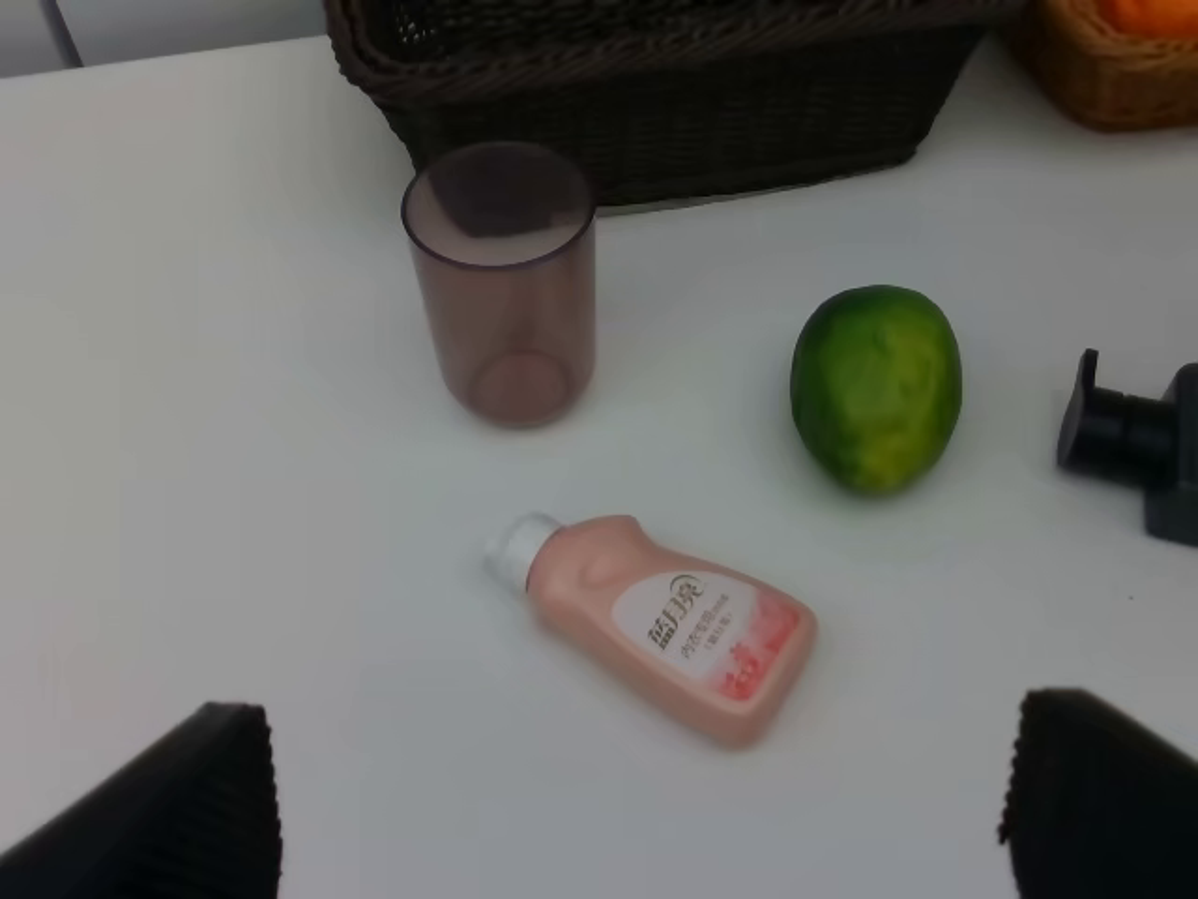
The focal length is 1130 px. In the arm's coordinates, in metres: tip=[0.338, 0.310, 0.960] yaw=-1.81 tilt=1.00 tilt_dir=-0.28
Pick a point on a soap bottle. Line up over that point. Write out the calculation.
Soap bottle: pixel (667, 624)
Spot straight below the gripper: below the picture
Offset right in the picture ≈ 0.030 m
Offset up in the picture ≈ 0.122 m
Picture right, in the arm's axes = (cos(yaw), sin(yaw)) = (cos(-1.81), sin(-1.81)) = (-0.237, -0.972)
Picture up, in the arm's axes = (-sin(yaw), cos(yaw)) = (0.972, -0.237)
Move = offset right × picture right + offset up × picture up = 0.030 × (-0.237, -0.972) + 0.122 × (0.972, -0.237) = (0.111, -0.058) m
New position = tip + move = (0.338, 0.310) + (0.111, -0.058) = (0.449, 0.252) m
Length of the move = √(0.111² + (-0.058)²) = 0.125 m
Lined up to begin with (within 0.02 m)? 0.125 ≥ 0.02, so no
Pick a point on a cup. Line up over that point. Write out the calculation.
Cup: pixel (504, 281)
Spot straight below the gripper: below the picture
Offset right in the picture ≈ -0.028 m
Offset up in the picture ≈ 0.224 m
Picture right, in the arm's axes = (cos(yaw), sin(yaw)) = (cos(-1.81), sin(-1.81)) = (-0.237, -0.972)
Picture up, in the arm's axes = (-sin(yaw), cos(yaw)) = (0.972, -0.237)
Move = offset right × picture right + offset up × picture up = -0.028 × (-0.237, -0.972) + 0.224 × (0.972, -0.237) = (0.224, -0.026) m
New position = tip + move = (0.338, 0.310) + (0.224, -0.026) = (0.562, 0.284) m
Length of the move = √(0.224² + (-0.026)²) = 0.226 m
Lined up to begin with (within 0.02 m)? 0.226 ≥ 0.02, so no
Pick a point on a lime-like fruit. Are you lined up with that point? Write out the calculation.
Lime-like fruit: pixel (876, 383)
Spot straight below the gripper: below the picture
Offset right in the picture ≈ 0.106 m
Offset up in the picture ≈ 0.206 m
Picture right, in the arm's axes = (cos(yaw), sin(yaw)) = (cos(-1.81), sin(-1.81)) = (-0.237, -0.972)
Picture up, in the arm's axes = (-sin(yaw), cos(yaw)) = (0.972, -0.237)
Move = offset right × picture right + offset up × picture up = 0.106 × (-0.237, -0.972) + 0.206 × (0.972, -0.237) = (0.175, -0.152) m
New position = tip + move = (0.338, 0.310) + (0.175, -0.152) = (0.513, 0.158) m
Length of the move = √(0.175² + (-0.152)²) = 0.232 m
Lined up (within 0.02 m)? 0.232 ≥ 0.02, so no
